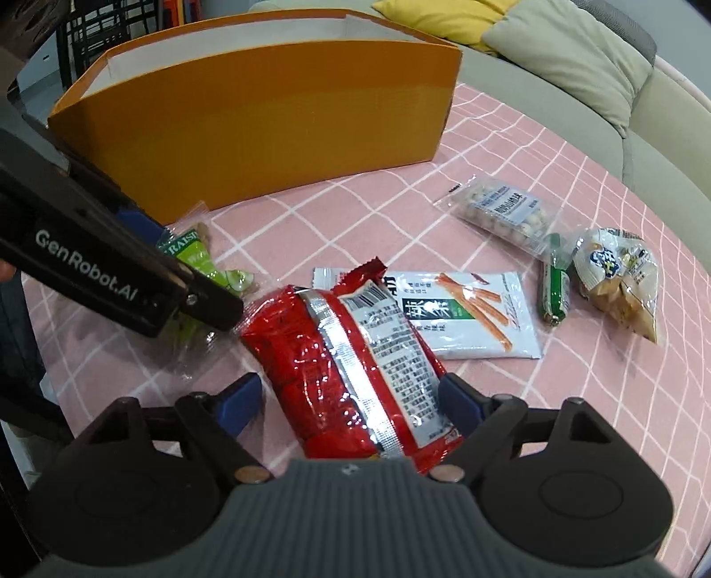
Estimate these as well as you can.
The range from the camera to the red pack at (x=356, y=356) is 5 in.
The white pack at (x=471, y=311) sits 7 in from the camera.
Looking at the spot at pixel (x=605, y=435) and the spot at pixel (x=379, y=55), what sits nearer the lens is the spot at pixel (x=605, y=435).
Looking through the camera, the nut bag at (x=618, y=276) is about 7 in away.
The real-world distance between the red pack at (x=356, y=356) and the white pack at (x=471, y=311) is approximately 4 in.
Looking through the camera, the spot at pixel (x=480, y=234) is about 9 in away.
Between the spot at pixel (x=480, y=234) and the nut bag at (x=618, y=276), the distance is 4 in.
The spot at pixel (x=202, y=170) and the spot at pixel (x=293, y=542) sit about 9 in from each other.
